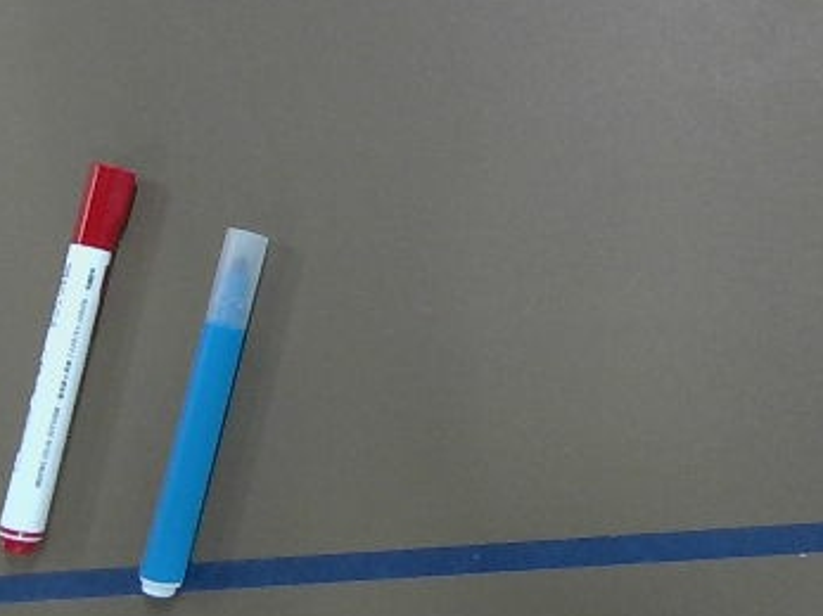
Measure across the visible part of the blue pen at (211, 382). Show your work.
Real span ~ 13.2 cm
Endpoints: (157, 595), (250, 232)
Span in the image = sqrt((250 - 157)**2 + (595 - 232)**2) = 375 px
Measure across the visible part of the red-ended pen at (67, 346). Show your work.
Real span ~ 14.4 cm
Endpoints: (13, 553), (116, 166)
Span in the image = sqrt((116 - 13)**2 + (553 - 166)**2) = 400 px
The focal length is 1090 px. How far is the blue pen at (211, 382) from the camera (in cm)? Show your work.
Distance from the camera = focal length * real span / span in the image = 1090 * 13.2 / 375 = 38.4 cm
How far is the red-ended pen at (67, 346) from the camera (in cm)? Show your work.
Distance from the camera = focal length * real span / span in the image = 1090 * 14.4 / 400 = 39.2 cm
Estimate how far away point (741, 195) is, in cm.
38.6
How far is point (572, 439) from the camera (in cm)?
38.5
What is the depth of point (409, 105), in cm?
40.3
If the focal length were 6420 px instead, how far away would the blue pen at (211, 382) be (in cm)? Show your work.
Distance from the camera = focal length * real span / span in the image = 6420 * 13.2 / 375 = 226.0 cm
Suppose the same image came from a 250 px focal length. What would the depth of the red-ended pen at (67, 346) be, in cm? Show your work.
Distance from the camera = focal length * real span / span in the image = 250 * 14.4 / 400 = 9.0 cm
